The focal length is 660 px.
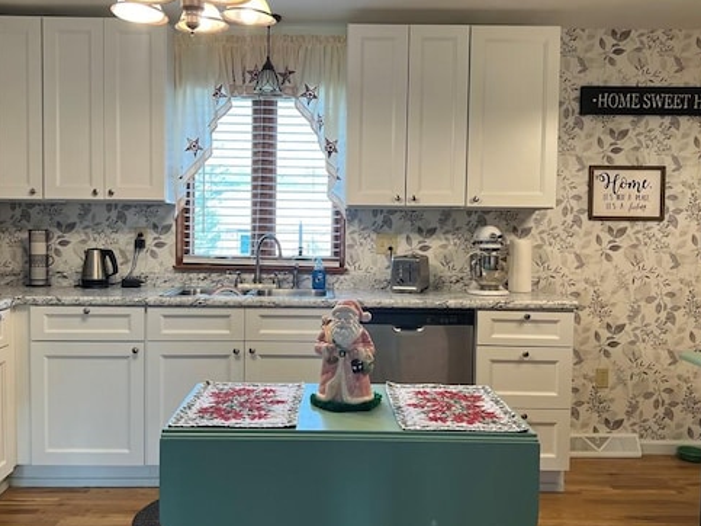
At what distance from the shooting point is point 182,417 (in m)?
1.68

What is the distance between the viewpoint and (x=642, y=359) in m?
3.92

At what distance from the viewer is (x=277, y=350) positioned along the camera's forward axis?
10.5 feet

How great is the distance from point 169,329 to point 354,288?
1.10 m

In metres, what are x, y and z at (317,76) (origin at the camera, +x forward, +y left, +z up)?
(3.67, 0.19, 1.04)

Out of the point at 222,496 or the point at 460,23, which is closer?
the point at 222,496

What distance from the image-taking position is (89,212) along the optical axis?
12.1 feet

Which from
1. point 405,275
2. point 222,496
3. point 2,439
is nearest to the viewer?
point 222,496

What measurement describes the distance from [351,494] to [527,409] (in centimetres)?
192

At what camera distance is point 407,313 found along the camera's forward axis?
3.24m

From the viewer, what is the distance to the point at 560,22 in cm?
370

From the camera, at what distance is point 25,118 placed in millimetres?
3339

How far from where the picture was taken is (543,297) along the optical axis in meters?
3.46

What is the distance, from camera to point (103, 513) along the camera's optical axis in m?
2.90

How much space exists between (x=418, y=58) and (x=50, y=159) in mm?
1991

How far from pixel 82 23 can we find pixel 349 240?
5.96ft

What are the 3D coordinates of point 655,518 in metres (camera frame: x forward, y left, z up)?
(3.03, -1.37, -1.15)

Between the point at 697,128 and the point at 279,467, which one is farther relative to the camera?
the point at 697,128

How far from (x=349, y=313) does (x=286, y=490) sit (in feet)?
1.58

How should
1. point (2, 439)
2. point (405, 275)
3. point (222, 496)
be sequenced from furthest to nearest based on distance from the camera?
point (405, 275), point (2, 439), point (222, 496)

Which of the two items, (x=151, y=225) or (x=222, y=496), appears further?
(x=151, y=225)

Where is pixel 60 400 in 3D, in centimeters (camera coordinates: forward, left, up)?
(313, 141, -67)

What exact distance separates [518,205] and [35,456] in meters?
2.75
